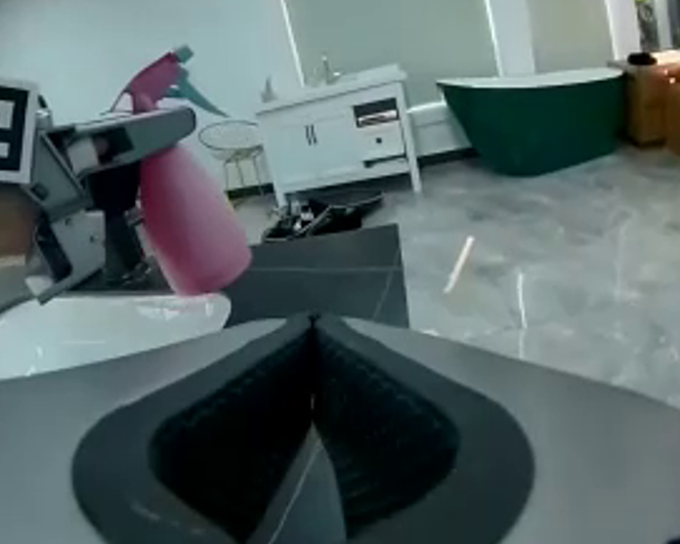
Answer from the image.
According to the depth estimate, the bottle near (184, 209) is 30 cm from the camera.
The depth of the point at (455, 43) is 248 cm.
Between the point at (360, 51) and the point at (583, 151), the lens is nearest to the point at (583, 151).
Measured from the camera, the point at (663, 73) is 175 cm away.
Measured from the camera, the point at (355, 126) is 231 cm away.
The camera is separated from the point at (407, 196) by 251 cm.
